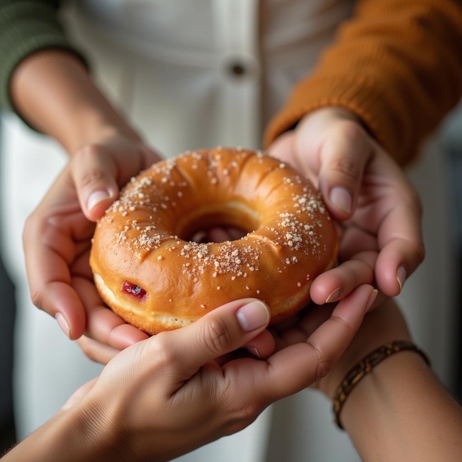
Measure longest side of the donut at pixel column 211, row 270. (Unit: mm) Tell me briefly.
=> A ruler laid along the donut at pixel column 211, row 270 would read about 117 millimetres.
